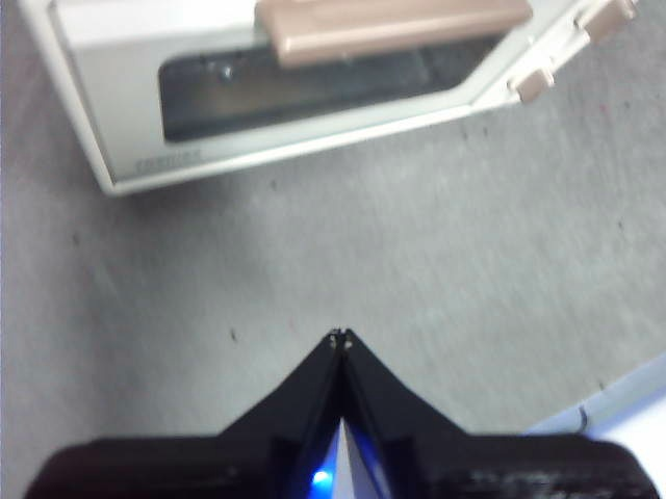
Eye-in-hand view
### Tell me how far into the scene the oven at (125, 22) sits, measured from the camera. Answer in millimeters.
182 millimeters, roughly.

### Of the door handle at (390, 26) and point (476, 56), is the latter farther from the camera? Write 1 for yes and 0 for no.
1

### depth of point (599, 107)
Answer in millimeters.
I'd estimate 512 millimeters.

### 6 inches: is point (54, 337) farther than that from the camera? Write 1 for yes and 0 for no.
1

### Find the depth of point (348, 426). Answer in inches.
4.3 inches from the camera.

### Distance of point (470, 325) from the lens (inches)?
Estimated at 15.7 inches.

